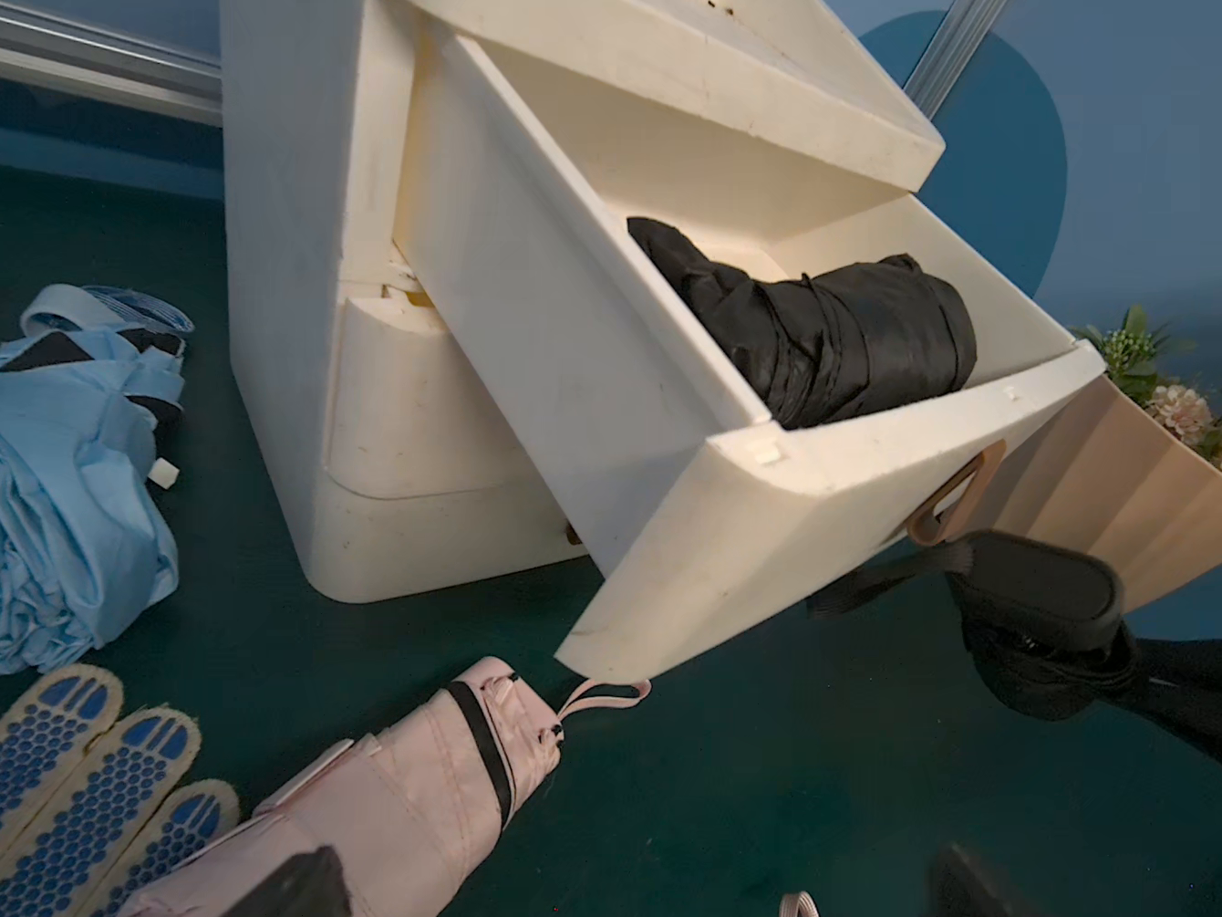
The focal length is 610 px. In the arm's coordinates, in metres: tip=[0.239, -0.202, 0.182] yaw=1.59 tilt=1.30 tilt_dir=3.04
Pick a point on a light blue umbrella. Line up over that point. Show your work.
Light blue umbrella: pixel (4, 556)
Where the gripper would land: below the image
Error right in the image ≈ -0.169 m
Error up in the image ≈ 0.100 m
Image right, in the arm's axes = (cos(yaw), sin(yaw)) = (cos(1.59), sin(1.59)) = (-0.019, 1.000)
Image up, in the arm's axes = (-sin(yaw), cos(yaw)) = (-1.000, -0.019)
Move = error right · image right + error up · image up = -0.169 · (-0.019, 1.000) + 0.100 · (-1.000, -0.019) = (-0.097, -0.171) m
New position = tip + move = (0.239, -0.202) + (-0.097, -0.171) = (0.142, -0.373) m
Length of the move = √((-0.097)² + (-0.171)²) = 0.197 m
Lined up before the move (within 0.02 m)? 0.197 ≥ 0.02, so no
